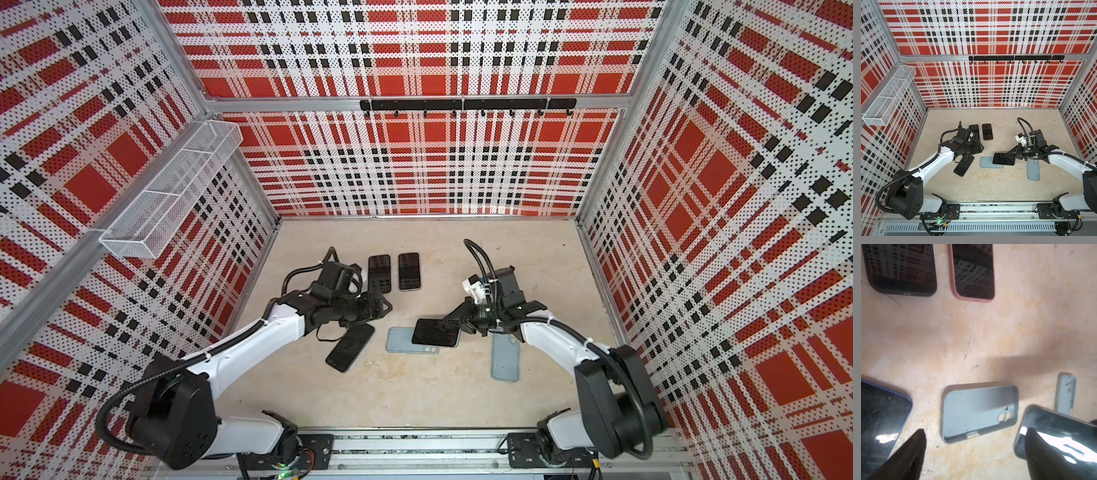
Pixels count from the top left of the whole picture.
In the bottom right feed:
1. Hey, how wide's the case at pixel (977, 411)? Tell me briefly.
84mm, roughly.
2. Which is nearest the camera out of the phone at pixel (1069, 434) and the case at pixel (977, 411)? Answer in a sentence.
The phone is nearer the lens.
